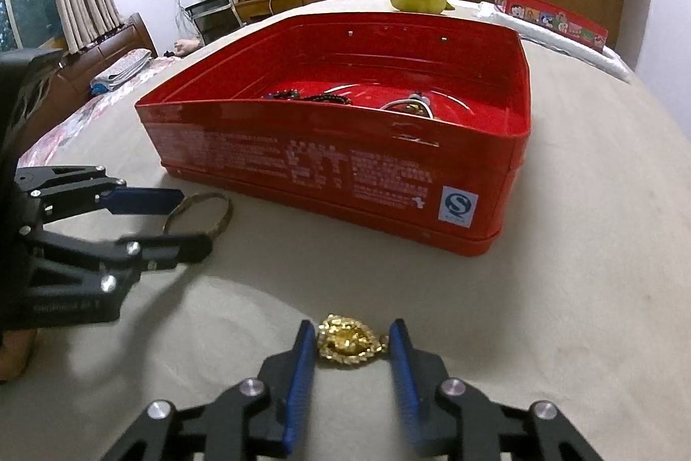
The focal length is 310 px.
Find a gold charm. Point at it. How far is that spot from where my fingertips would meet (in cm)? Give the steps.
Where the fingertips would meet: pixel (355, 340), depth ≈ 12.9 cm
Gold charm: pixel (350, 342), depth ≈ 11.8 cm
Ahead = object depth − fingertip depth = 11.8 − 12.9 = -1.1 cm
Right of the fingertips ≈ -0.2 cm
Down from the fingertips ≈ -0.2 cm
Total distance = √(ahead² + right² + down²) = √((-1.1)² + (-0.2)² + (-0.2)²) = 1.1 cm
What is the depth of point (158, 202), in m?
0.17
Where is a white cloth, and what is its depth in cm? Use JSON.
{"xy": [610, 301], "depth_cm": 11.9}
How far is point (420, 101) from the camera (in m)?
0.21
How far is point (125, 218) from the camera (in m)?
0.19
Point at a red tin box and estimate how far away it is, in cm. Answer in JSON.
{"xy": [417, 178], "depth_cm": 12.2}
